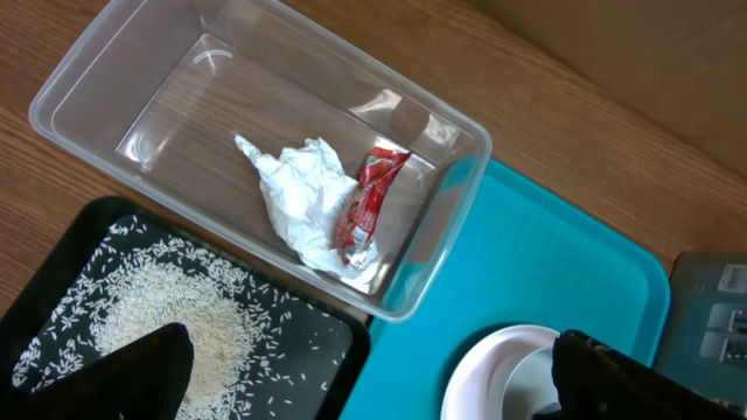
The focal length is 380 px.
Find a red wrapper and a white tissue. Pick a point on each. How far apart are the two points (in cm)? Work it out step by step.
Red wrapper: at (385, 161), depth ≈ 39.2 cm
White tissue: at (307, 187), depth ≈ 34.6 cm
Offset across the image ≈ 7.8 cm
Depth offset = 39.2 - 34.6 = 4.6 cm
Straight-line distance = sqrt(offset across the image^2 + depth offset^2) = sqrt(7.8^2 + 4.6^2) = 9.1 cm
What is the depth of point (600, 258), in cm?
44.4
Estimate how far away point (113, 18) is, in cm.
28.6
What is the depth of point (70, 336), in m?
0.325
